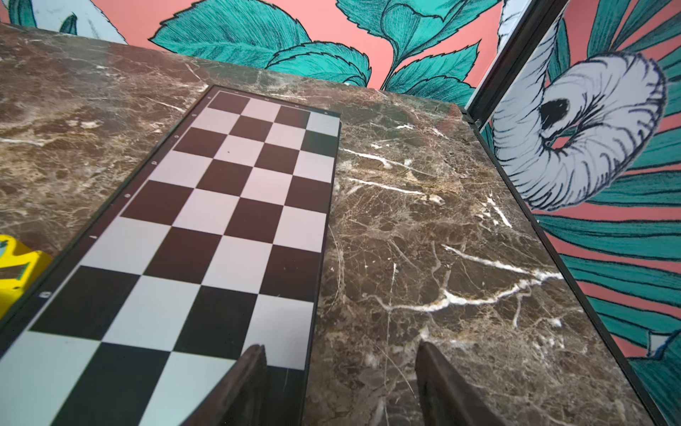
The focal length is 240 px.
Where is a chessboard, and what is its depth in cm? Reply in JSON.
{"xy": [228, 206], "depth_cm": 16.6}
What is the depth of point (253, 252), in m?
0.150
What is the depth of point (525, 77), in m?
0.375
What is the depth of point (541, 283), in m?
0.213
